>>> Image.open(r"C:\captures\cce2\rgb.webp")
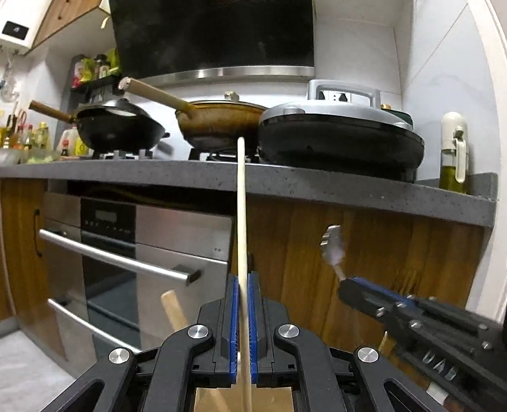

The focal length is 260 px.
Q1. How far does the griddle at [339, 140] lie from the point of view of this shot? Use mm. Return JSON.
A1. {"answer_mm": 317}

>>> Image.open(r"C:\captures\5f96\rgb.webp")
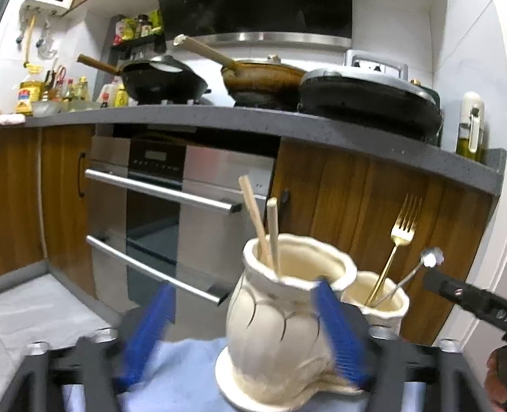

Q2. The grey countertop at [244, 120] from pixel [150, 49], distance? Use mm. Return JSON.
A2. {"answer_mm": 1138}

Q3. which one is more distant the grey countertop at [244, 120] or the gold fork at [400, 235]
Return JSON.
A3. {"answer": "grey countertop"}

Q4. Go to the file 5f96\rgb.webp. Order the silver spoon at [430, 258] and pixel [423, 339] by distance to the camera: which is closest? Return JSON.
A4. {"answer": "silver spoon at [430, 258]"}

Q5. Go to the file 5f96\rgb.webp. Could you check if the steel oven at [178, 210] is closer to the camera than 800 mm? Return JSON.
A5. {"answer": true}

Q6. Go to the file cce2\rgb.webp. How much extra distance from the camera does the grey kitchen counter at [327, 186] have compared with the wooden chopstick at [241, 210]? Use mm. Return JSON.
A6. {"answer_mm": 189}

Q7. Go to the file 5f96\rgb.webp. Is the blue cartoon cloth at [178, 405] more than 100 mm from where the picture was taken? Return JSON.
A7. {"answer": true}

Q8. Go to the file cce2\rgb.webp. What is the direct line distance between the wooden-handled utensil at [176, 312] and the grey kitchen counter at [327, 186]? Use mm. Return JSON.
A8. {"answer_mm": 278}

